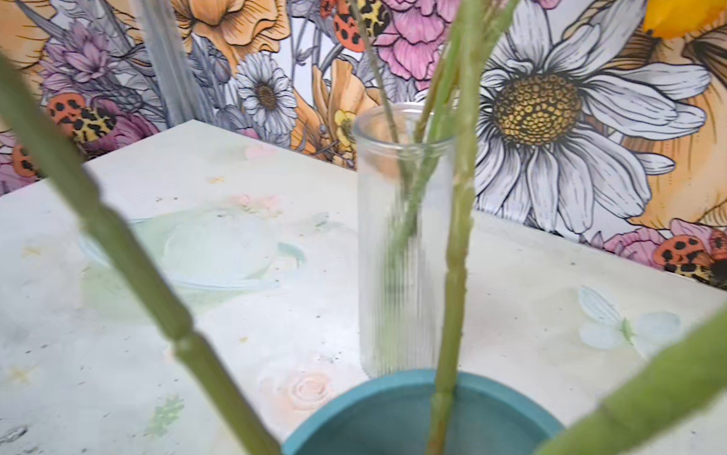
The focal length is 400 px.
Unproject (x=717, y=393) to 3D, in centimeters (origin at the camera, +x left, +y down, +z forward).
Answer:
(-4.1, 1.8, 3.9)

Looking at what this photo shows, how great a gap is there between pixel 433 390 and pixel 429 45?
1.615ft

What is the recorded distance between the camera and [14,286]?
480 mm

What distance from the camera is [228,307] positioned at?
42.6cm

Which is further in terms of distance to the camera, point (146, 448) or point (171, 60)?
point (171, 60)

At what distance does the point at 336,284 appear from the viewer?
442 mm

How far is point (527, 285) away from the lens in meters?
0.416

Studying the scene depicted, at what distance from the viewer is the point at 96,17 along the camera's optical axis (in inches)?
28.49

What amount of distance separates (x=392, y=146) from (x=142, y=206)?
0.465 metres

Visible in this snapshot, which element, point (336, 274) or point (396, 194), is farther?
point (336, 274)

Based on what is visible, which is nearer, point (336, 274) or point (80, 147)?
point (336, 274)

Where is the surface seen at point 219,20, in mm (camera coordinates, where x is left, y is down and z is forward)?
(212, -293, 719)

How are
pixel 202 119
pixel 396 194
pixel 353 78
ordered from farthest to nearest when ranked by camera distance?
pixel 202 119 > pixel 353 78 > pixel 396 194

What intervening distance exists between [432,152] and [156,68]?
717mm

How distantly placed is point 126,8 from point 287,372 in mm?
657

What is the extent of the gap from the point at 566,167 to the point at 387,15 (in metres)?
0.283

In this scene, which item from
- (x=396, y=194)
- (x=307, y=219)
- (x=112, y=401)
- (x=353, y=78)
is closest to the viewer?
(x=396, y=194)

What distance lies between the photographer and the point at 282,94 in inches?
28.08

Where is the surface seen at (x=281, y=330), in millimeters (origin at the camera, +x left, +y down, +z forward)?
(76, 95, 396)

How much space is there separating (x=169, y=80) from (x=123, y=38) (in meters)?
0.079

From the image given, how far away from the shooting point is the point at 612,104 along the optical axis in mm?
413

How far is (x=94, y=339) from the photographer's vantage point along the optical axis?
408mm

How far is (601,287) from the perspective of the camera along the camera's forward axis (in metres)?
0.404
